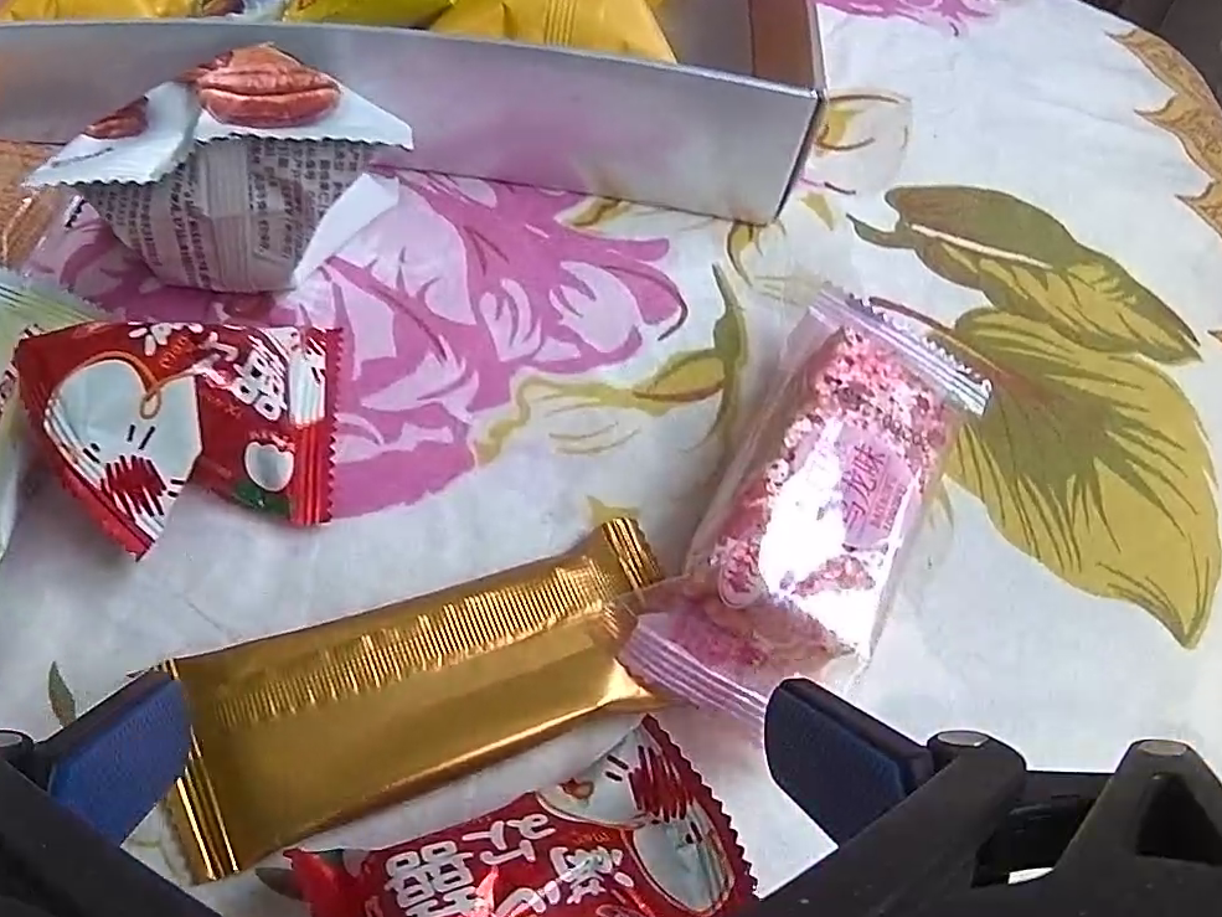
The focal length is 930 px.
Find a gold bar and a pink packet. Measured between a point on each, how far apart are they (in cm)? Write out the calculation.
Gold bar: pixel (406, 691), depth ≈ 16.3 cm
Pink packet: pixel (830, 505), depth ≈ 16.6 cm
Difference in the image plane ≈ 8.6 cm
Depth difference = 16.6 - 16.3 = 0.3 cm
Total distance = √(difference in the image plane² + depth difference²) = √(8.6² + 0.3²) = 8.6 cm
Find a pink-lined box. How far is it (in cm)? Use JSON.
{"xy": [556, 133], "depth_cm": 22.0}
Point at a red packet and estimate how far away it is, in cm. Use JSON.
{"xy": [546, 867], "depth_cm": 13.0}
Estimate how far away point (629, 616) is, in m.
0.173
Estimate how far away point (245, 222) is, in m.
0.184
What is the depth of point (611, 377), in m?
0.209
